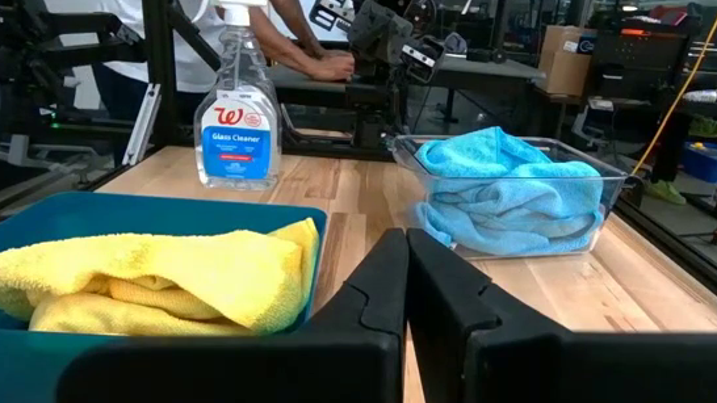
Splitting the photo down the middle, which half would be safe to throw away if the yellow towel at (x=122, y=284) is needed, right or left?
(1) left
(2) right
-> (2) right
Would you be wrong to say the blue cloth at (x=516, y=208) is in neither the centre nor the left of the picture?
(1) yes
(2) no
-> (2) no
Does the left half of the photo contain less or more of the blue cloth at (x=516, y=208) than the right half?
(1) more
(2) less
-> (2) less
